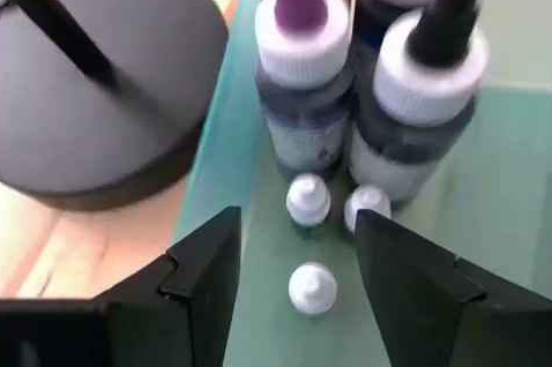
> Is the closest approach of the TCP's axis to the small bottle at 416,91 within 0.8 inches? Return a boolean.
false
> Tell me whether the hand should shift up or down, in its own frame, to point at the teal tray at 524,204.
down
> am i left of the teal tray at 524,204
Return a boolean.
true
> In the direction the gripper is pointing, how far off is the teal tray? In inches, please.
2.3
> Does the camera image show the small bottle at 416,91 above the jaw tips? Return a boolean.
true
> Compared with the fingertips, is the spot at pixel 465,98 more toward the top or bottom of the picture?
top
